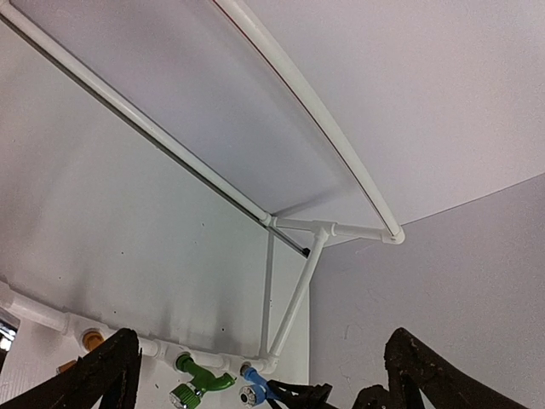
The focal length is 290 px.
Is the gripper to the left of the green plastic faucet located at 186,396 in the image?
no

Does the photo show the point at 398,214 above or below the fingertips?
above

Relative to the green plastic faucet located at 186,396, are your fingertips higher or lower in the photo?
higher

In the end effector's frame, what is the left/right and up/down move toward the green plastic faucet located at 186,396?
left 102 mm, then down 270 mm

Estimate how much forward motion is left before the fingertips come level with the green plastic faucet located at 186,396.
approx. 103 mm

